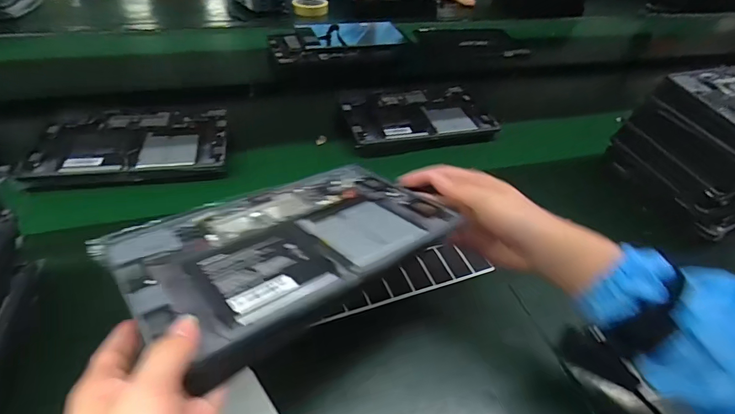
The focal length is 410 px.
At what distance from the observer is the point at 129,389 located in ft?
0.618

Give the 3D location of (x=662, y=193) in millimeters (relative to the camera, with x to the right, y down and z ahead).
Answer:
(403, -18, 555)

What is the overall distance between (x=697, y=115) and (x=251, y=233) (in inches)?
21.41

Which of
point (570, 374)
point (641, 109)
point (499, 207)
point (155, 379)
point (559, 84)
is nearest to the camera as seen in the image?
point (155, 379)

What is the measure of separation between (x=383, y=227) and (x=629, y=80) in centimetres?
96.6

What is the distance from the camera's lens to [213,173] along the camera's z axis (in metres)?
0.557

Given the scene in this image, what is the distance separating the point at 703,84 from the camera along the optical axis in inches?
20.37

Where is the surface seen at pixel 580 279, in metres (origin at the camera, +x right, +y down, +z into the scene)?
(0.178, 0.061, 0.339)

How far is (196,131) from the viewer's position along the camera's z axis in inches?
23.97

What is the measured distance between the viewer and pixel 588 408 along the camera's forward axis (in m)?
0.385

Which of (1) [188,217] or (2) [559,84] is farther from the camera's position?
(2) [559,84]

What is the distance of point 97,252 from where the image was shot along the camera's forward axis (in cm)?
32.2

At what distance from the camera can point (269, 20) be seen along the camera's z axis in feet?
3.477

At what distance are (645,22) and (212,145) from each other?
139.9cm

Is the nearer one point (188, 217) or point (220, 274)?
point (220, 274)

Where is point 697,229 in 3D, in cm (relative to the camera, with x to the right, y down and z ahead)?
(43.5, 2.9, 53.5)

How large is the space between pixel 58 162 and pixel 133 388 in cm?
48.5

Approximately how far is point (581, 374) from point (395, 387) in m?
0.185

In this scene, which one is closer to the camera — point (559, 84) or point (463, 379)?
point (463, 379)

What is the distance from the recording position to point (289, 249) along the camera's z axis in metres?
0.320

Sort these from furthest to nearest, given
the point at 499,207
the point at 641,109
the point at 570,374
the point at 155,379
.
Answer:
1. the point at 641,109
2. the point at 570,374
3. the point at 499,207
4. the point at 155,379

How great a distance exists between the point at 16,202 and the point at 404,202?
489 mm

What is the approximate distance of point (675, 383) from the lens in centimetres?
31.4
